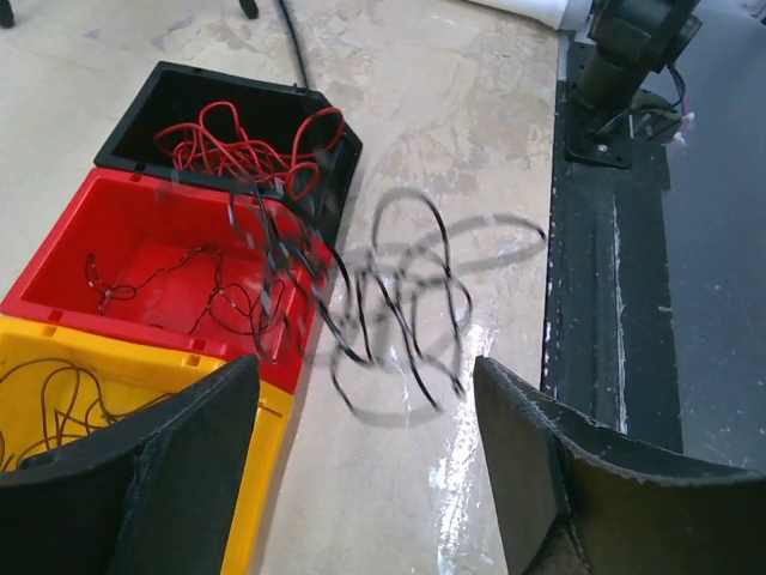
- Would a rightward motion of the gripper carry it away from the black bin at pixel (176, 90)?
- Yes.
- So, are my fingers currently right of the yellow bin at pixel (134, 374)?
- Yes.
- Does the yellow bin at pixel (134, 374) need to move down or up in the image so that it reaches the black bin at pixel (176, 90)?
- Up.
